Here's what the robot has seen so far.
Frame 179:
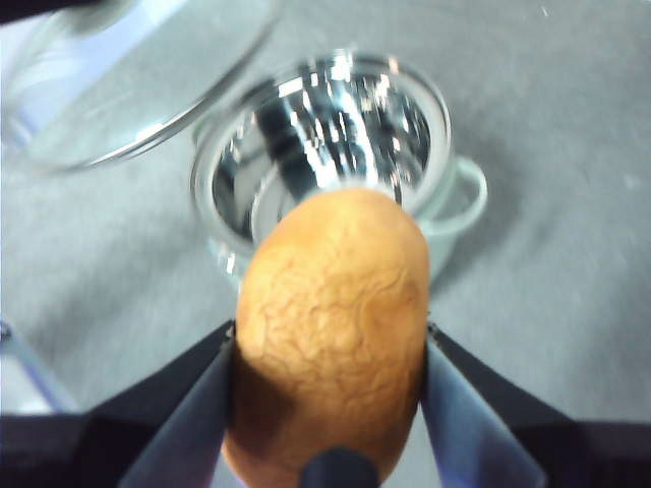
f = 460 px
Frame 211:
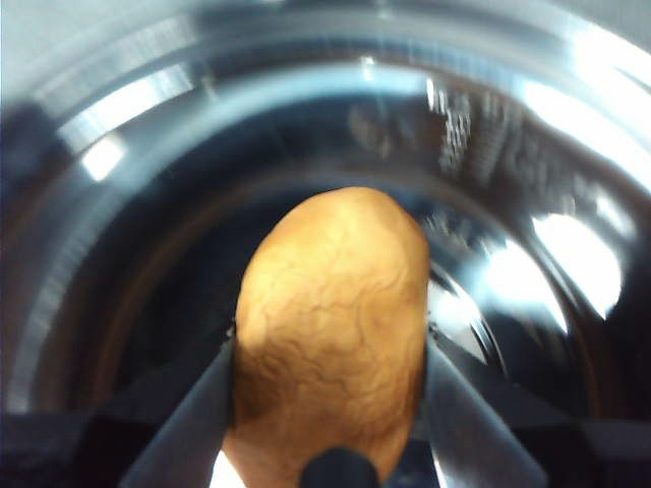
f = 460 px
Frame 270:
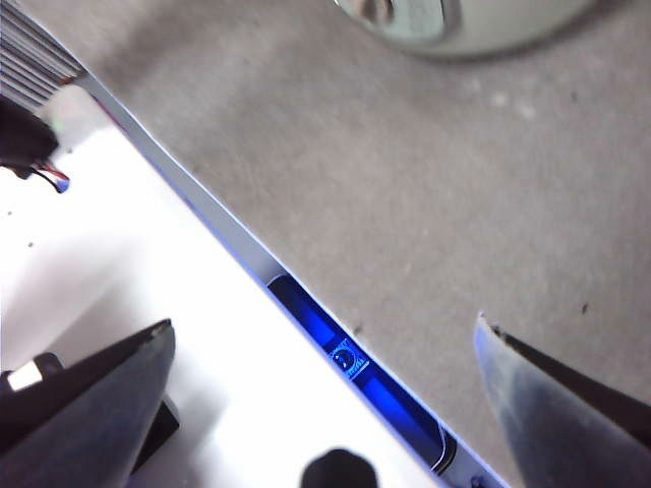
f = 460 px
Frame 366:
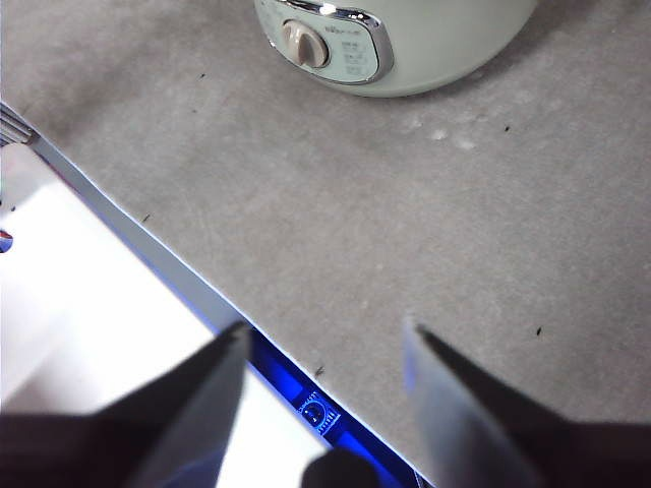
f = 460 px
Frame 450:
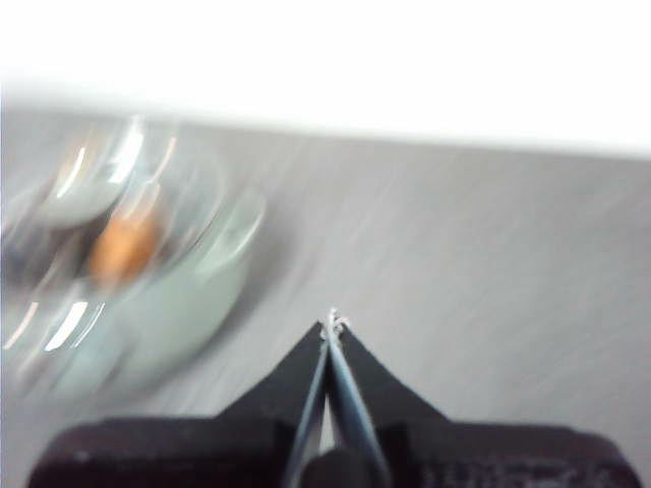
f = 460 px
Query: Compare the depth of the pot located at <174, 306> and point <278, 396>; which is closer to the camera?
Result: point <278, 396>
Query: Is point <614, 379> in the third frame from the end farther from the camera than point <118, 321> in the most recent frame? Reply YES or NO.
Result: NO
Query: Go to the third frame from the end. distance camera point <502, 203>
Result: 0.351 m
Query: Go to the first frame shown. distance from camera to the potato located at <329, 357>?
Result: 0.097 m
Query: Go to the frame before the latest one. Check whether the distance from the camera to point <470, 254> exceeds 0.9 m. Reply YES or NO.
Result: NO
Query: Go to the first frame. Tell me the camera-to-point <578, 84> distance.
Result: 0.535 m
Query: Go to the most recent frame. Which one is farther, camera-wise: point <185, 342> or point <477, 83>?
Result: point <477, 83>
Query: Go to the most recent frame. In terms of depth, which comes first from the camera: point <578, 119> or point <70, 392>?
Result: point <70, 392>
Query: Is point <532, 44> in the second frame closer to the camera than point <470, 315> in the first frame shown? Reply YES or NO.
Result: YES
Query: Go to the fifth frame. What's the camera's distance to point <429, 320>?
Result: 0.505 m
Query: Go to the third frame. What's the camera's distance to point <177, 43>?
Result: 0.474 m
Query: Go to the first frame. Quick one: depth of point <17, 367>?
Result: 0.535 m
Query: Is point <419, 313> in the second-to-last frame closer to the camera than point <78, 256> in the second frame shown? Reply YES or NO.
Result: NO
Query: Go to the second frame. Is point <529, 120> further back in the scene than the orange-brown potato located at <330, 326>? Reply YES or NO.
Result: YES
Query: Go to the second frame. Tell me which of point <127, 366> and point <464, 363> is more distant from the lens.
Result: point <127, 366>
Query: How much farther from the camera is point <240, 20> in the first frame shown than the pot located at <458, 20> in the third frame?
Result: 0.484 m
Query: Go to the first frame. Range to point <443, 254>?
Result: 0.425 m
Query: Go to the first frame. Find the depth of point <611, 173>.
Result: 0.466 m
